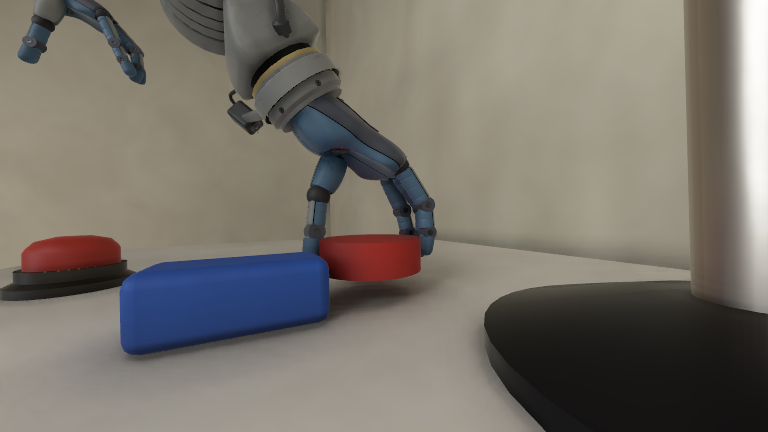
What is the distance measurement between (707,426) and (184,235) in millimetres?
2065

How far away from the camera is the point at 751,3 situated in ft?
0.305

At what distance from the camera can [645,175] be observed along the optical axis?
1.126ft

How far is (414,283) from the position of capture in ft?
0.840

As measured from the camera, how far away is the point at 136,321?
0.125 metres

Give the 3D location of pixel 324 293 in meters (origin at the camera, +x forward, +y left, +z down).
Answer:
(0.162, 0.036, 0.046)

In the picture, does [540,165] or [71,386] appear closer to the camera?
[71,386]

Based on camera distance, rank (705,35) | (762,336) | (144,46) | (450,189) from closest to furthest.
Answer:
(762,336) → (705,35) → (450,189) → (144,46)

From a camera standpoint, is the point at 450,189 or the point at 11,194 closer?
the point at 450,189

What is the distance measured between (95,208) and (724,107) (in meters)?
2.225

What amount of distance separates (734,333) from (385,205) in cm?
101.6

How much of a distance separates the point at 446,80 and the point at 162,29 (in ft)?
6.302

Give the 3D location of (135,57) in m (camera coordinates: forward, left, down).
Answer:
(0.386, 0.354, -0.226)

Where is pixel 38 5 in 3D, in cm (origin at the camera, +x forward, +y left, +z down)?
(33.3, 42.5, -25.9)

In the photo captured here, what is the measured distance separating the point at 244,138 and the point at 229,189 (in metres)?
0.354

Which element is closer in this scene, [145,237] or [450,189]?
[450,189]

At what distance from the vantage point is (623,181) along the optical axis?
364 mm

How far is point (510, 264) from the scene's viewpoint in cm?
33.9

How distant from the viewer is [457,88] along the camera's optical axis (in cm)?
67.1

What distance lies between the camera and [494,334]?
4.71 inches

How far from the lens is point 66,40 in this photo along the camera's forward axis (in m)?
1.464

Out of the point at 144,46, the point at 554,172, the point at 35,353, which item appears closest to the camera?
the point at 35,353

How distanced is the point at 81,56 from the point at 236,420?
2.336 metres
